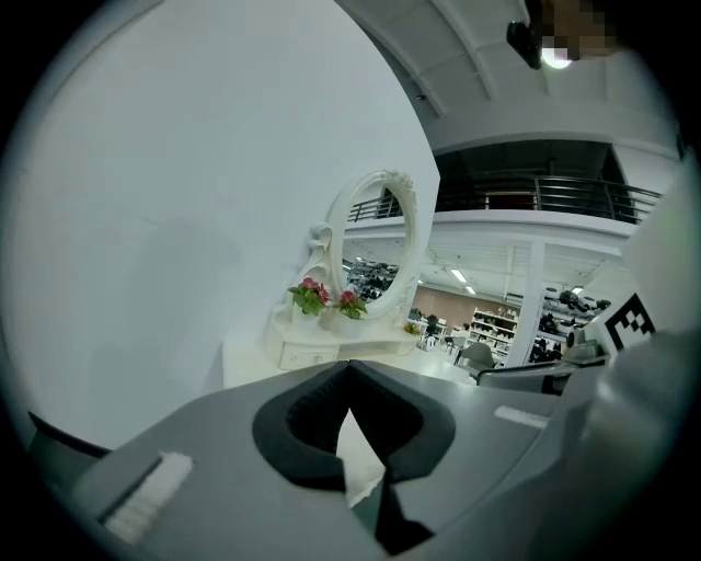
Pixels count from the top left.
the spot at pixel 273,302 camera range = 46.7 cm
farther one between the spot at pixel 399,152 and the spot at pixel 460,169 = The spot at pixel 460,169
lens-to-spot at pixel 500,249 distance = 255.4 cm
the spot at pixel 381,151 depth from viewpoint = 64.2 cm
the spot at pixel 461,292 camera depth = 513.5 cm
